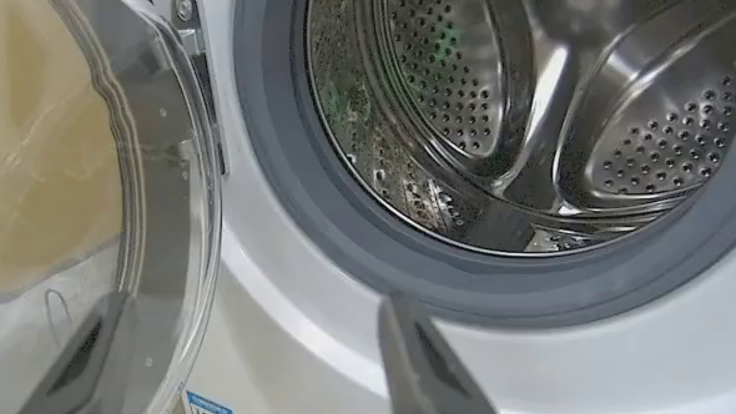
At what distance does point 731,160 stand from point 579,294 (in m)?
0.11

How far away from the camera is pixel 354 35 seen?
80.2 cm

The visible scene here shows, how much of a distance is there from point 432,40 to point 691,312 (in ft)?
1.67

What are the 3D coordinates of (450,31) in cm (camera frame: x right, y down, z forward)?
(9.3, -20.5, 78.5)

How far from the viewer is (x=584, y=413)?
43.0cm

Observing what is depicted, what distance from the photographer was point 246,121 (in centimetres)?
47.6

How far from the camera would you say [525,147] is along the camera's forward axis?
0.79m

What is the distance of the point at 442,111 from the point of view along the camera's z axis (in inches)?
32.38

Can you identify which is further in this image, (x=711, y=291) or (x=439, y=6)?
(x=439, y=6)

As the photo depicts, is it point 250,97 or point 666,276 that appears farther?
point 250,97

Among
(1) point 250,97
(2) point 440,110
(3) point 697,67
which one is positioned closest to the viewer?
(1) point 250,97

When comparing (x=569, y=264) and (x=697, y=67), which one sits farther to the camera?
(x=697, y=67)

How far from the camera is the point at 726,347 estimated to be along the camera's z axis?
0.38 m

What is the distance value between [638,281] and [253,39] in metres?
0.29

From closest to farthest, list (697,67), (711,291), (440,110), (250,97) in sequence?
1. (711,291)
2. (250,97)
3. (697,67)
4. (440,110)

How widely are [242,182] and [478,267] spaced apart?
0.20m

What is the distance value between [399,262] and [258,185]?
0.13 m

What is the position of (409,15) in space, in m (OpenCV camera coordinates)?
(0.046, -0.233, 0.805)

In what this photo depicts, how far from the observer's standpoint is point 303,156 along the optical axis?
498mm

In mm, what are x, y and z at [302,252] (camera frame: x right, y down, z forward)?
(-54, 37, 503)

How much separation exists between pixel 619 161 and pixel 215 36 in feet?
1.60

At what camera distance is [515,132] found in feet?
2.58

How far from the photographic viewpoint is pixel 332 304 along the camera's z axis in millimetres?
507
